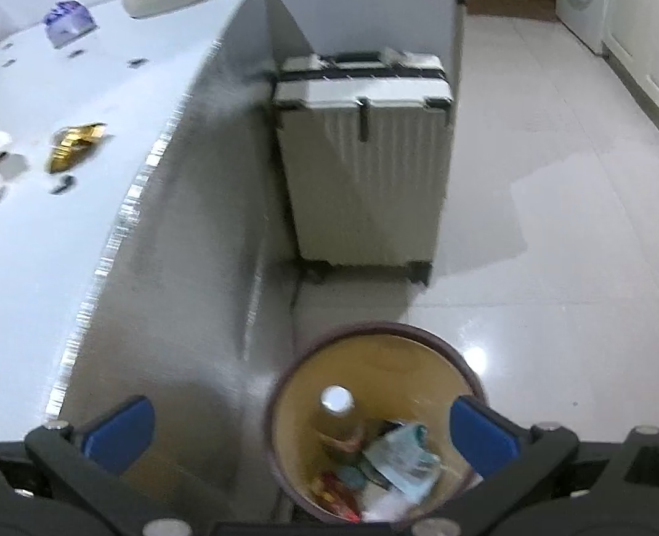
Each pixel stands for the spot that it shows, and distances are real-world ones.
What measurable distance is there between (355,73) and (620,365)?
94.2 cm

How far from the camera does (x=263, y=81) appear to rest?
0.804 meters

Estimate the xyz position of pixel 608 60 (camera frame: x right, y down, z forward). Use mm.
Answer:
(1497, -1118, 1935)

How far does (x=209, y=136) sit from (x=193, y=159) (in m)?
0.062

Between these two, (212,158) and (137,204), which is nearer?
(137,204)

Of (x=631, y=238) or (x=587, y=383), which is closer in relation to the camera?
(x=587, y=383)

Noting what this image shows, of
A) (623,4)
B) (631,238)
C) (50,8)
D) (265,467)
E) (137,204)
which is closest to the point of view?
(137,204)

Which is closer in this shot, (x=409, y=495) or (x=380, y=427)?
(x=409, y=495)

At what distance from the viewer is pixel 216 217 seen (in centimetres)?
56.3

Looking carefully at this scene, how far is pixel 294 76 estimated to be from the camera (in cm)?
87.4

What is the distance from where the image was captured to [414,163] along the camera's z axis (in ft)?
2.945

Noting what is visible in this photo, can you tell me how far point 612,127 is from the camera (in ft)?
5.191

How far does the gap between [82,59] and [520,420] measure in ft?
3.673

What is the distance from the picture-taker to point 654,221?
125.9 cm

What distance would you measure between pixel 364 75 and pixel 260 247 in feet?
1.315

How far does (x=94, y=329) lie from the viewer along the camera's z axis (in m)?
0.290

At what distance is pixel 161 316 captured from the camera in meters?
0.401

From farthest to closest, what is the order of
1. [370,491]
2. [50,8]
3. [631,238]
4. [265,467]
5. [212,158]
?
[631,238] → [50,8] → [265,467] → [370,491] → [212,158]

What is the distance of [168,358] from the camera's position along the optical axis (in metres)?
0.411

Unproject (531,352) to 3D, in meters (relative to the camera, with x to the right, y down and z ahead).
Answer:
(0.497, 0.203, 1.035)

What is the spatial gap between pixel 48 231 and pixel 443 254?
105.3 centimetres

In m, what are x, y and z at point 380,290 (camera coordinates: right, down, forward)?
(0.132, 0.058, 1.182)

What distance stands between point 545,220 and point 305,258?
0.744 m
